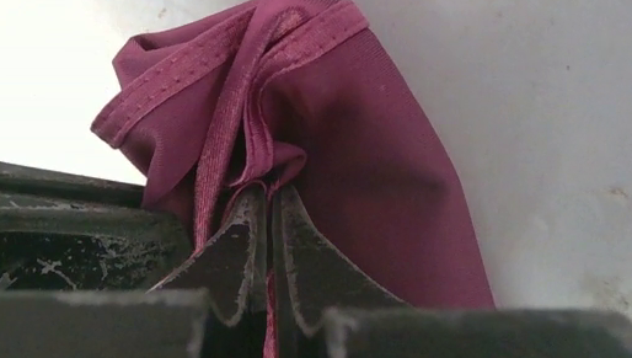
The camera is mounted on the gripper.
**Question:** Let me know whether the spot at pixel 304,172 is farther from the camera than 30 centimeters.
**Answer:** no

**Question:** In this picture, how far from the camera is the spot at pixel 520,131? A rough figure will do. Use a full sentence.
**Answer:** The spot at pixel 520,131 is at a depth of 12 centimeters.

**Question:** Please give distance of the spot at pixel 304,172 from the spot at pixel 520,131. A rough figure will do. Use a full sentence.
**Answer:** Measured in 3D, the distance from the spot at pixel 304,172 to the spot at pixel 520,131 is 5 centimeters.

